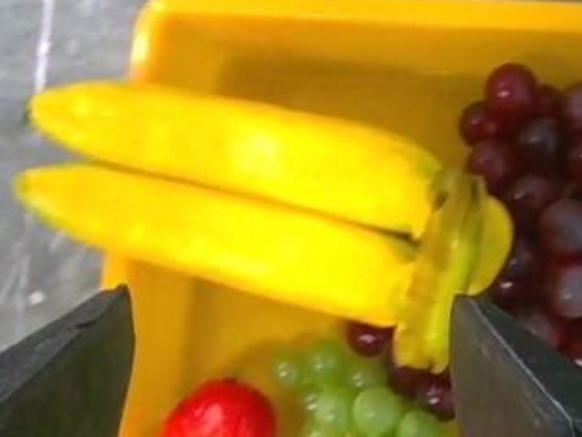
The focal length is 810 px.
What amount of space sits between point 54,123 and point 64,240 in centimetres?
12.2

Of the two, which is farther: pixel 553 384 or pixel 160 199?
pixel 160 199

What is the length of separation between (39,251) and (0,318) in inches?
1.59

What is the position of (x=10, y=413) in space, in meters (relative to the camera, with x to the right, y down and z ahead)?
(-0.032, 0.022, 0.093)

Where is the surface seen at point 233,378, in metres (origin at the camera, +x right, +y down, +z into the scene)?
(-0.024, 0.067, 0.343)

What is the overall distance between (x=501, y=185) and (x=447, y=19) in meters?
0.065

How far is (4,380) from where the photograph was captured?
0.100 meters

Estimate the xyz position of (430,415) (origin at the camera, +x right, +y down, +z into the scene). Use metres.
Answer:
(0.054, 0.076, 0.310)

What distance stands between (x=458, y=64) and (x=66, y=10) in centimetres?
21.1

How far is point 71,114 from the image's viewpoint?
0.297 metres

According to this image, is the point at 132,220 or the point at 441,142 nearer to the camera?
the point at 132,220

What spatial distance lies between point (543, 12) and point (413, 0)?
48 millimetres

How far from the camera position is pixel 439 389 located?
0.979ft

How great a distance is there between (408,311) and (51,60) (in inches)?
10.09

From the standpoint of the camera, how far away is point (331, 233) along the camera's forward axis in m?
0.283

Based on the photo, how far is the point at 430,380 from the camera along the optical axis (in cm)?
30.1

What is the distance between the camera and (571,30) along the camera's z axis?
280 millimetres

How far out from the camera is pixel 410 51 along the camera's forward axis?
0.317 meters

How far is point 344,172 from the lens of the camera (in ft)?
0.909

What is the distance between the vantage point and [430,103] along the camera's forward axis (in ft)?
1.146

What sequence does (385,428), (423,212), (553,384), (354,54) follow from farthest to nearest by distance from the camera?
(354,54) > (385,428) > (423,212) > (553,384)

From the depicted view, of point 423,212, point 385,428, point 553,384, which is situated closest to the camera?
point 553,384

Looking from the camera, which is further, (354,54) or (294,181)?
(354,54)
